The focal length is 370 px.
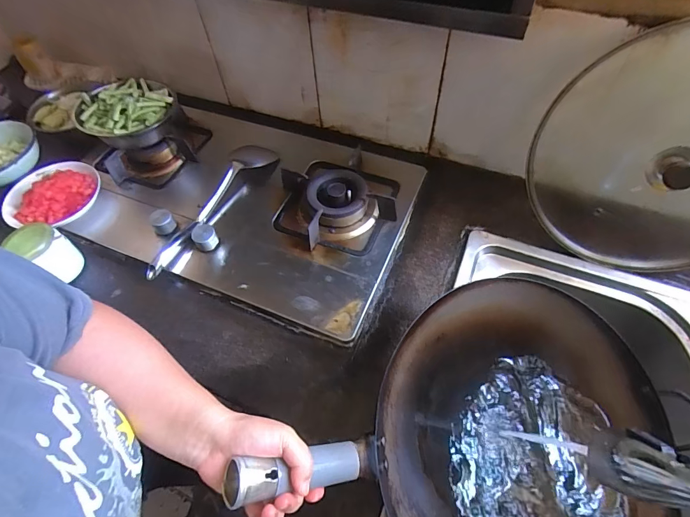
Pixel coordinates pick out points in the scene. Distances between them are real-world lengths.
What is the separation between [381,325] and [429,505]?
243 millimetres

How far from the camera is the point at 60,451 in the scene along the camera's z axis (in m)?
0.251

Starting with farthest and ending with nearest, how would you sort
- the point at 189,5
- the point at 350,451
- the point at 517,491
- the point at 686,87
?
the point at 189,5 → the point at 686,87 → the point at 517,491 → the point at 350,451

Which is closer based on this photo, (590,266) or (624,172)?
(590,266)

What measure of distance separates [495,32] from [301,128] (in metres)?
0.461

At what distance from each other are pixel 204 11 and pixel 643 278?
2.939 ft

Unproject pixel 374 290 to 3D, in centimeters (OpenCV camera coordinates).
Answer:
(4.9, 5.3, 60.9)

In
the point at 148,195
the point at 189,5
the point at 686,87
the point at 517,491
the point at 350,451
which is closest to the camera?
the point at 350,451

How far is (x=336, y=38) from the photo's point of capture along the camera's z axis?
65.9 cm

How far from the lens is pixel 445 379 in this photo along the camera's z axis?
519mm

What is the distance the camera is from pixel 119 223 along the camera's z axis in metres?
0.704

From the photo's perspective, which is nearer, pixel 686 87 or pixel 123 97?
pixel 686 87

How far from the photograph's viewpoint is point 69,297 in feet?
1.088

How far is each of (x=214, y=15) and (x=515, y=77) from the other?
54.5 centimetres

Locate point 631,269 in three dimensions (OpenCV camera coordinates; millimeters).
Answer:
(473, 19, 612)

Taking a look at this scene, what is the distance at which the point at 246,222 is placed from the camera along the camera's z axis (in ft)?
2.288

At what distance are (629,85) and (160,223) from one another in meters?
0.786

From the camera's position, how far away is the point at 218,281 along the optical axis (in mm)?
626

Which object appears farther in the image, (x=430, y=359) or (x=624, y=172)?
(x=624, y=172)

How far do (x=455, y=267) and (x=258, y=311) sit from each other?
0.339 metres

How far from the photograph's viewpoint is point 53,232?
61.6cm

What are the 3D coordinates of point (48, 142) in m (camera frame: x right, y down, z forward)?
(-0.647, -0.253, 0.809)

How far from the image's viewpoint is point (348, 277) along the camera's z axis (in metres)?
0.623
